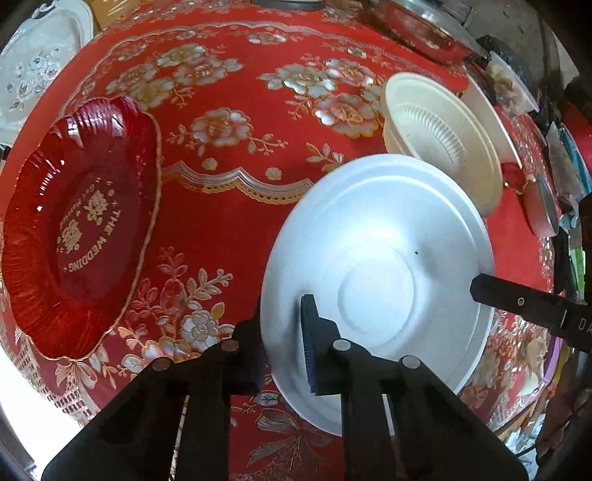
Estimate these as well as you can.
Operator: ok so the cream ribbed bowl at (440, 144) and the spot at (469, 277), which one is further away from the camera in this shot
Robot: the cream ribbed bowl at (440, 144)
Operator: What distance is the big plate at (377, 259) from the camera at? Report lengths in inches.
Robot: 5.3 inches
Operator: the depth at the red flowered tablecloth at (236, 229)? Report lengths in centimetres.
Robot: 15.2 centimetres
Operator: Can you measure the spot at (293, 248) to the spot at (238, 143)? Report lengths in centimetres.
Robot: 11.3 centimetres
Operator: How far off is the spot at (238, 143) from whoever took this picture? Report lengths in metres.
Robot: 0.164 metres
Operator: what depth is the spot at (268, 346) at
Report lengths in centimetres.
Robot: 8.7 centimetres
